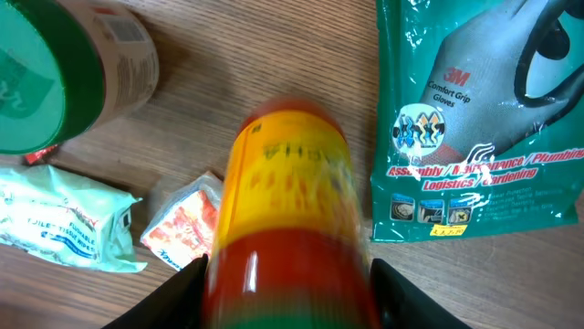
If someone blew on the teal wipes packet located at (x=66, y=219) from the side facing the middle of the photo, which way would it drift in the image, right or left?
left
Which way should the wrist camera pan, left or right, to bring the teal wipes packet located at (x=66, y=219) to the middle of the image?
left
